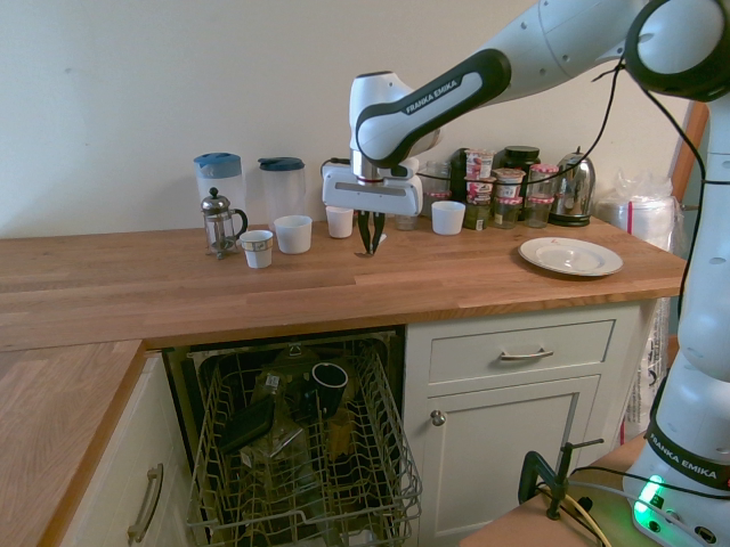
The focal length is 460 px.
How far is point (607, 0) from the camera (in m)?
0.526
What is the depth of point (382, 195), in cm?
89.8
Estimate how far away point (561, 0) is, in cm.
55.7
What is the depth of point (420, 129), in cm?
67.6
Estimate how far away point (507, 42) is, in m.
0.605
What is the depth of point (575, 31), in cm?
55.2
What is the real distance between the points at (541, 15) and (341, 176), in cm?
44.3
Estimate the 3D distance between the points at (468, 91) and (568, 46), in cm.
13.0
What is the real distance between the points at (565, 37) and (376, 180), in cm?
40.3
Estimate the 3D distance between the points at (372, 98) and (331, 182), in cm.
19.2
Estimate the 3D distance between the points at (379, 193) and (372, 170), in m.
0.059
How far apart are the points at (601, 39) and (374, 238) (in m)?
0.530
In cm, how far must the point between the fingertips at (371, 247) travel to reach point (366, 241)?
2.5
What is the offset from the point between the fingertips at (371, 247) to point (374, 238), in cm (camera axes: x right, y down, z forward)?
0.7, -1.8, -2.7
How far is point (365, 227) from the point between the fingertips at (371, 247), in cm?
5.5
